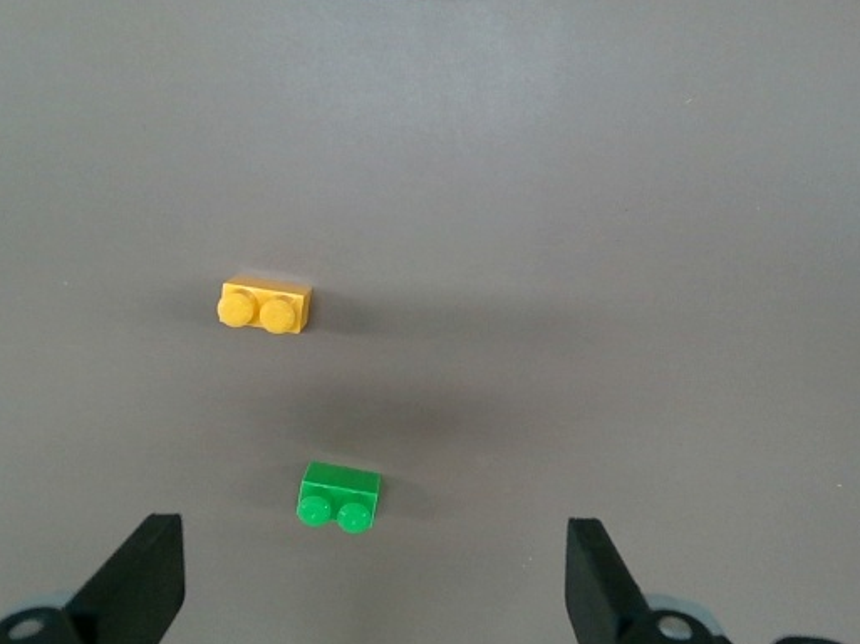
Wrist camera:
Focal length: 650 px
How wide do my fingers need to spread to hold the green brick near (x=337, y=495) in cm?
6.1 centimeters
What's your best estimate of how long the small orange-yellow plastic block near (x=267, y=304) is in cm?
6.4 centimeters
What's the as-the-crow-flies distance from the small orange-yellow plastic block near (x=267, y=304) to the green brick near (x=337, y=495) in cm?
16.7 centimeters
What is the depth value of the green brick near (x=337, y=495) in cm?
52.5 centimeters
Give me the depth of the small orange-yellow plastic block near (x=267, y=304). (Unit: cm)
48.6 centimeters
